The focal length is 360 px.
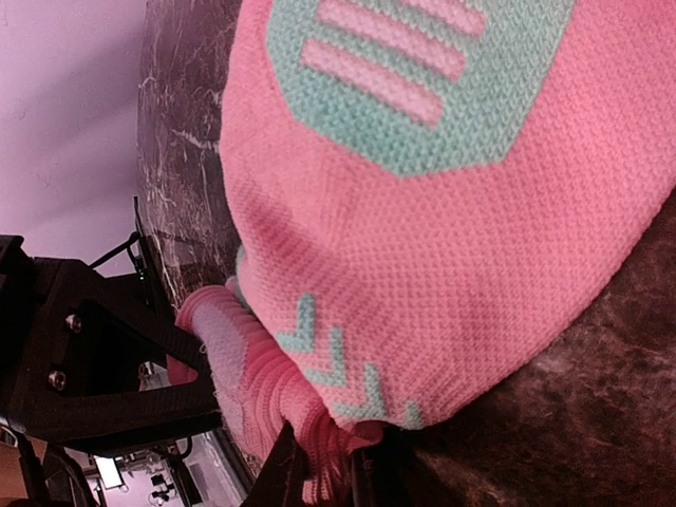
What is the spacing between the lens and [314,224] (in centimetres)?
7.1

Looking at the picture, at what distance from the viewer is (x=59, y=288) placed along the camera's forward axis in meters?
0.11

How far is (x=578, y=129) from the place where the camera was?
39mm

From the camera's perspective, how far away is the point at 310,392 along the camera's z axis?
7.8 centimetres

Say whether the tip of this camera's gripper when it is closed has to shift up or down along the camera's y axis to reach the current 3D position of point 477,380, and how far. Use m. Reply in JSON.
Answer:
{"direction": "up", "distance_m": 0.029}

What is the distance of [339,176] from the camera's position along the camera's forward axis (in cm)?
6.4

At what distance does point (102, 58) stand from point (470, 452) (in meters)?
0.58

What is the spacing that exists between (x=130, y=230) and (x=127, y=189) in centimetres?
8.3

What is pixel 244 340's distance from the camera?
0.10 meters

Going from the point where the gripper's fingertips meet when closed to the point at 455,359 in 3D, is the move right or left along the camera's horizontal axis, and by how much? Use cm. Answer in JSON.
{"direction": "right", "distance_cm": 2.2}

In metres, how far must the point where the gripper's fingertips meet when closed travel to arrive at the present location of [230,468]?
0.23

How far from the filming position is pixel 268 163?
0.08m

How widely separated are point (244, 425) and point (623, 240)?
0.322 feet

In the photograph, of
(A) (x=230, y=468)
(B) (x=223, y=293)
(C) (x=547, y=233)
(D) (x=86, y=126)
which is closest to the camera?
(C) (x=547, y=233)

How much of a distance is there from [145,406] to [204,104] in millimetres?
149

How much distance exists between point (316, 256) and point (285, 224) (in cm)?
1.1

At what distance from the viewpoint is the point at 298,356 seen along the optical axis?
73mm

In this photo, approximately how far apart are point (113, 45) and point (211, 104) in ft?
1.35

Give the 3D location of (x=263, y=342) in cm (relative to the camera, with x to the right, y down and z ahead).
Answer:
(-1.8, 2.4, 9.7)

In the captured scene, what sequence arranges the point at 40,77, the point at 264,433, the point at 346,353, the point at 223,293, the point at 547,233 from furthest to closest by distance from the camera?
the point at 40,77 → the point at 223,293 → the point at 264,433 → the point at 346,353 → the point at 547,233

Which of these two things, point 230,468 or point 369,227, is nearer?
point 369,227

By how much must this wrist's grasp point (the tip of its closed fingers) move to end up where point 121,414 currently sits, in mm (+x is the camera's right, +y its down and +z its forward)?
(-67, 0, 3)

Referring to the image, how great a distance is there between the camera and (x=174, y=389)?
4.25 inches

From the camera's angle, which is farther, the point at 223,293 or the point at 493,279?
the point at 223,293

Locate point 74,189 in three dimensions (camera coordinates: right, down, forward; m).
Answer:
(-0.411, -0.104, 0.482)

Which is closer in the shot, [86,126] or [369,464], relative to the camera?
[369,464]

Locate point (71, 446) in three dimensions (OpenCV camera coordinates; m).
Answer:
(-0.094, 0.070, 0.096)
